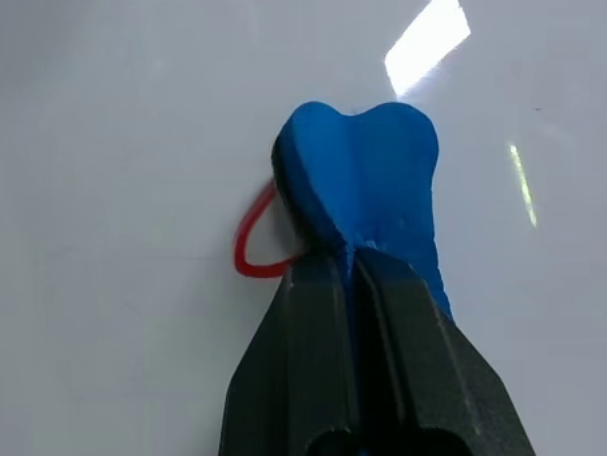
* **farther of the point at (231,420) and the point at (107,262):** the point at (107,262)
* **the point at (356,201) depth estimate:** 10.5 centimeters
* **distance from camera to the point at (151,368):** 10.7 centimeters
